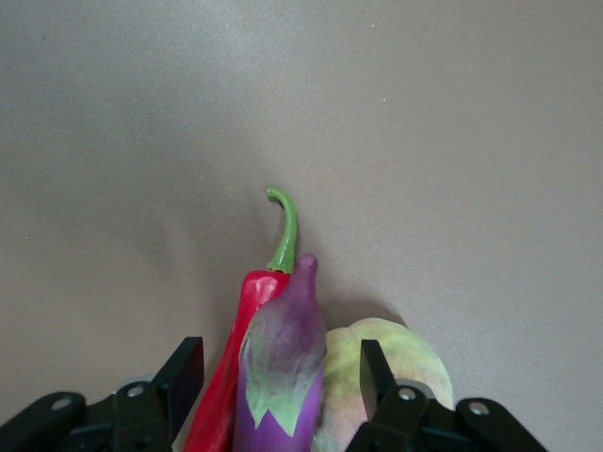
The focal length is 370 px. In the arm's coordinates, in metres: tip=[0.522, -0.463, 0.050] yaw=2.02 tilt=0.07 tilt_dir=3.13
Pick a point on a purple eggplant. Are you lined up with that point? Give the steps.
Purple eggplant: pixel (283, 367)
Going straight down, the gripper lands at: (281, 368)
Error right in the picture ≈ 0.001 m
Error up in the picture ≈ 0.012 m
Picture right, in the arm's axes = (cos(yaw), sin(yaw)) = (cos(2.02), sin(2.02)) = (-0.434, 0.901)
Picture up, in the arm's axes = (-sin(yaw), cos(yaw)) = (-0.901, -0.434)
Move = error right × picture right + error up × picture up = 0.001 × (-0.434, 0.901) + 0.012 × (-0.901, -0.434) = (-0.011, -0.004) m
New position = tip + move = (0.522, -0.463) + (-0.011, -0.004) = (0.511, -0.467) m
Length of the move = √((-0.011)² + (-0.004)²) = 0.012 m
Lined up (within 0.02 m)? 0.012 < 0.02, so yes
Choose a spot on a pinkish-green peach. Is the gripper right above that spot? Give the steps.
Pinkish-green peach: pixel (415, 363)
Going straight down, the gripper lands at: (281, 368)
Error right in the picture ≈ 0.059 m
Error up in the picture ≈ 0.003 m
Picture right, in the arm's axes = (cos(yaw), sin(yaw)) = (cos(2.02), sin(2.02)) = (-0.434, 0.901)
Picture up, in the arm's axes = (-sin(yaw), cos(yaw)) = (-0.901, -0.434)
Move = error right × picture right + error up × picture up = 0.059 × (-0.434, 0.901) + 0.003 × (-0.901, -0.434) = (-0.028, 0.052) m
New position = tip + move = (0.522, -0.463) + (-0.028, 0.052) = (0.494, -0.411) m
Length of the move = √((-0.028)² + 0.052²) = 0.059 m
Lined up (within 0.02 m)? 0.059 ≥ 0.02, so no
